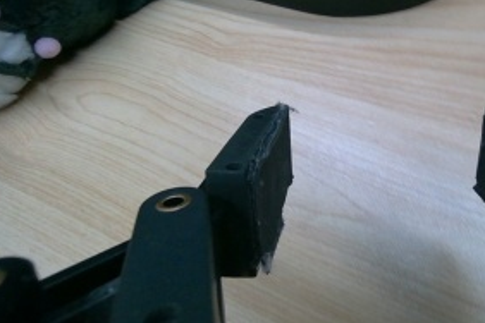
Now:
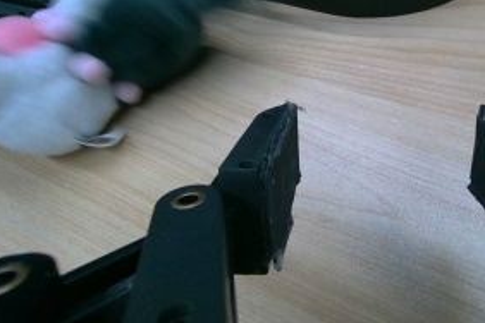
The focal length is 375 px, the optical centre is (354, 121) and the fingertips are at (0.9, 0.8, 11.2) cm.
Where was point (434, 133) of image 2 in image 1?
[412, 136]
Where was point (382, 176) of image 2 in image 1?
[357, 180]
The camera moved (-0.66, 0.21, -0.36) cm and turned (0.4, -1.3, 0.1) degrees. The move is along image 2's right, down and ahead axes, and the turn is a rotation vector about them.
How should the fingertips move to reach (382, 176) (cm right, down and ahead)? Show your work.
Match in image 1: (357, 180)
Lens distortion: small
Without the rotation = (357, 180) rotated by (-0.4, 1.3, -0.1) degrees = (366, 183)
Disparity in x = 366 − 382 = -16 px
Pixels from centre = 366 − 354 = 12 px
Depth = (focal length × move right − pixels from centre × move ahead) / disparity = (375 × (-0.66) − 12 × (-0.36)) / (-16) = (-247.5 − (-4.32)) / (-16) = -243.18 / (-16) = 15.2 cm
Right of the camera = (x − centre x) × depth / focal length = (382 − 354) × 15.2 / 375 = 1.1 cm
Down from the camera = (y − centre y) × depth / focal length = (176 − 121) × 15.2 / 375 = 2.2 cm
Offset = (right, down, depth) − fingertips = (1.1, 2.2, 15.2) − (0.9, 0.8, 11.2) = (0.2, 1.4, 4.0) cm
Would closing now pinch that exact spot? no
